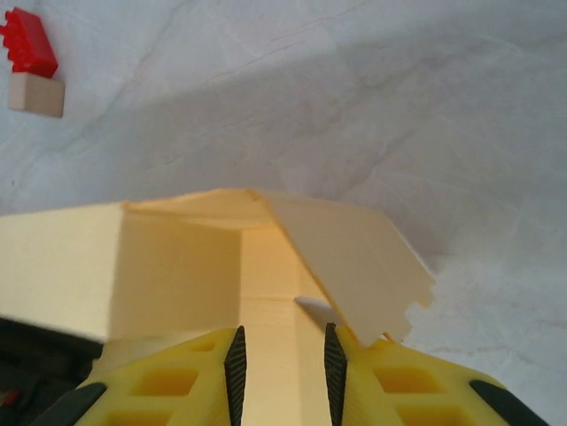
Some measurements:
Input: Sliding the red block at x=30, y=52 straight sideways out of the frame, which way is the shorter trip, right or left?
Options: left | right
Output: left
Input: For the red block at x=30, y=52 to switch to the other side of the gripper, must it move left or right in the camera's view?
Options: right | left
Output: right
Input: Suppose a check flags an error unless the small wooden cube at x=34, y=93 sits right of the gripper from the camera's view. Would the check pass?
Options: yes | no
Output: no
